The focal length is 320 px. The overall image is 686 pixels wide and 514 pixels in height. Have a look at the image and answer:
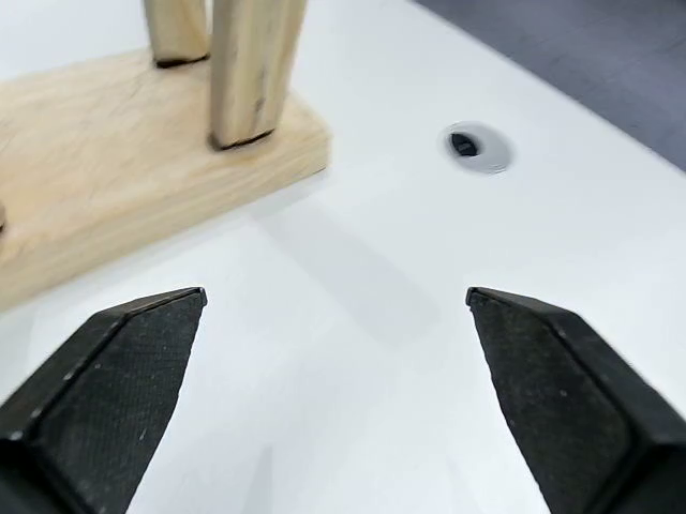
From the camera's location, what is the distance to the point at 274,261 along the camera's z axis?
0.629 ft

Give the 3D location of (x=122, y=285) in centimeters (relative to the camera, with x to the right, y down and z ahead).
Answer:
(-11.5, 0.4, 17.4)

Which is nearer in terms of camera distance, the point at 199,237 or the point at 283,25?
the point at 283,25

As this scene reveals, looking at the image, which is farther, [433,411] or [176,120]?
[176,120]

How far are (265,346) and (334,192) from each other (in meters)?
0.12

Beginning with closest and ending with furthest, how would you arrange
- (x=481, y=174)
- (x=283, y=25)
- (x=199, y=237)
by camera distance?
(x=283, y=25), (x=199, y=237), (x=481, y=174)

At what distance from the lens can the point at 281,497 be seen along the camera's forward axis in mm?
134

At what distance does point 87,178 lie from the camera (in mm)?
169

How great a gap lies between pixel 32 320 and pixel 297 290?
130mm

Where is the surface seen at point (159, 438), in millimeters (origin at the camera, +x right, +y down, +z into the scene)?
(-41, 37, 75)

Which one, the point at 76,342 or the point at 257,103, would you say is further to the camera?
the point at 257,103

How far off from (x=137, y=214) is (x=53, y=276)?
5.1 centimetres

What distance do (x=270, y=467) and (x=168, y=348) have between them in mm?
87

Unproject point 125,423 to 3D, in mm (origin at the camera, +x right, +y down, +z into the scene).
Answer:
(-42, 29, 64)

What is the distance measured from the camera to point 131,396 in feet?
0.21

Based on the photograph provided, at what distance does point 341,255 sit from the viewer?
20.0cm

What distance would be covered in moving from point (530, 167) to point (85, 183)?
303mm

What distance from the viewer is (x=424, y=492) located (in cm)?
14.0

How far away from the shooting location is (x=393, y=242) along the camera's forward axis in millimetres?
209

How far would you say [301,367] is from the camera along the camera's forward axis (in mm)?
161

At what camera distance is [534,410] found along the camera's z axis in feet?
0.23

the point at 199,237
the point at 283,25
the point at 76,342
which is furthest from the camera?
the point at 199,237
